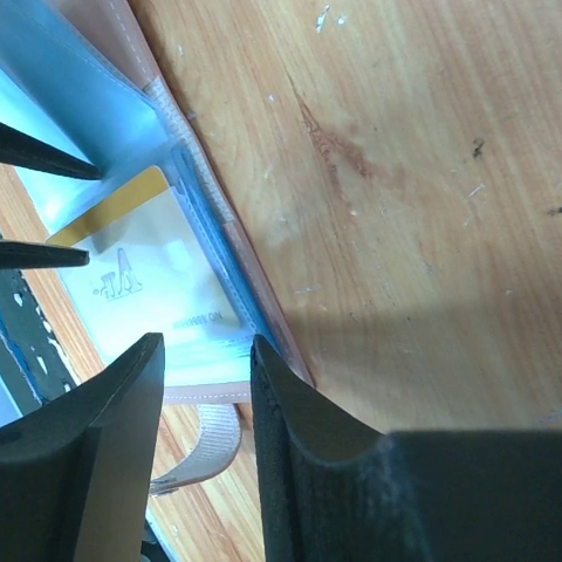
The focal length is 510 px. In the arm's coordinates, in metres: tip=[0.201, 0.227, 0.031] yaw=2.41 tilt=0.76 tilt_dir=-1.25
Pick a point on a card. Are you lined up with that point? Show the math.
Card: pixel (153, 275)
Where the gripper would land, going straight down: (222, 331)
Error right in the image: about -0.027 m
Error up in the image: about 0.011 m
Image right, in the arm's axes = (cos(yaw), sin(yaw)) = (cos(2.41), sin(2.41)) = (-0.744, 0.668)
Image up, in the arm's axes = (-sin(yaw), cos(yaw)) = (-0.668, -0.744)
Move = error right * image right + error up * image up = -0.027 * (-0.744, 0.668) + 0.011 * (-0.668, -0.744) = (0.013, -0.026) m
Goal = tip + move = (0.201, 0.227) + (0.013, -0.026) = (0.214, 0.201) m
Length of the move = sqrt(0.013^2 + (-0.026)^2) = 0.029 m
Lined up (within 0.02 m)? 0.029 >= 0.02, so no
